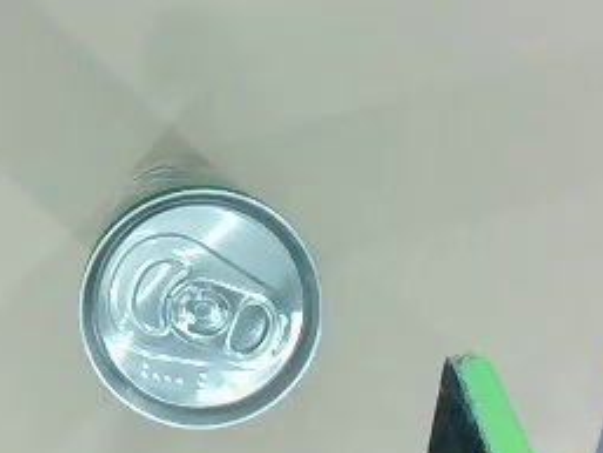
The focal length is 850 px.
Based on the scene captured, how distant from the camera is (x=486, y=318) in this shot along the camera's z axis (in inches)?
14.32

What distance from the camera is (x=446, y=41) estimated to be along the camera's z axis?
0.341 meters

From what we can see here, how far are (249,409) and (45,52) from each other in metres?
0.177

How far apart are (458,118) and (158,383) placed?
0.667 ft

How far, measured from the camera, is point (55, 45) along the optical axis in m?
0.305

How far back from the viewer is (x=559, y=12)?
0.352 m

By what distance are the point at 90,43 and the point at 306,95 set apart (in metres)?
0.086

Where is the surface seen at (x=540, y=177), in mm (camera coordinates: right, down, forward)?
(104, -20, 360)

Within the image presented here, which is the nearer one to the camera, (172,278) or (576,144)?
(172,278)

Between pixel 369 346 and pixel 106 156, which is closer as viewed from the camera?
pixel 106 156

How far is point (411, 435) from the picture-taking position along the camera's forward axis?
36.4 cm

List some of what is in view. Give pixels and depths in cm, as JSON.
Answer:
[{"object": "green can", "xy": [202, 306], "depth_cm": 18.8}]

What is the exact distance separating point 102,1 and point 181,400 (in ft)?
0.583

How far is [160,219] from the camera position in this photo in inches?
7.30

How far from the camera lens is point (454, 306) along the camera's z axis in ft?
1.179

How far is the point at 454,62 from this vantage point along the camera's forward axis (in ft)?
1.126

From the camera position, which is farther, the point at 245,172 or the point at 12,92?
the point at 245,172

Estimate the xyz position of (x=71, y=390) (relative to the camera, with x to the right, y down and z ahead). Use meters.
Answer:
(-0.090, 0.066, 0.326)
